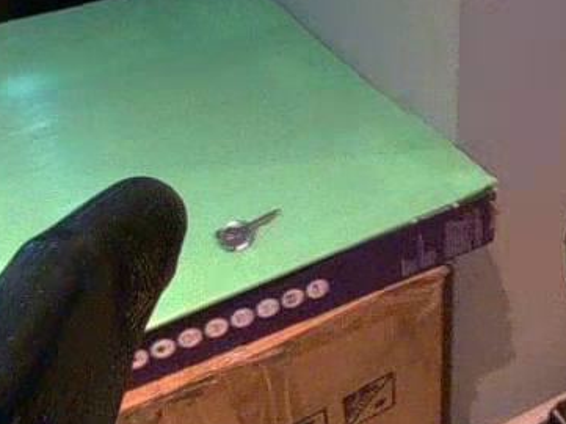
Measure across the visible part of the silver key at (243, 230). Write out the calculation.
Physical size ≈ 4.6 cm
Endpoints: (223, 246), (272, 210)
Size in pixels = sqrt((272 - 223)^2 + (246 - 210)^2) = 61 px
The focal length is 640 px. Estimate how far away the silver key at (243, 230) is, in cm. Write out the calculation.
Distance from the camera = focal length * physical size / size in pixels = 640 * 4.6 / 61 = 48.3 cm
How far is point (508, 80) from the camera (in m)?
0.467
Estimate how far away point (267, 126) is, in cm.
56.7
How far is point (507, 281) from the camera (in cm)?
59.9
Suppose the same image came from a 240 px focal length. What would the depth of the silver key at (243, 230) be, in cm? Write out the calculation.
Distance from the camera = focal length * physical size / size in pixels = 240 * 4.6 / 61 = 18.1 cm
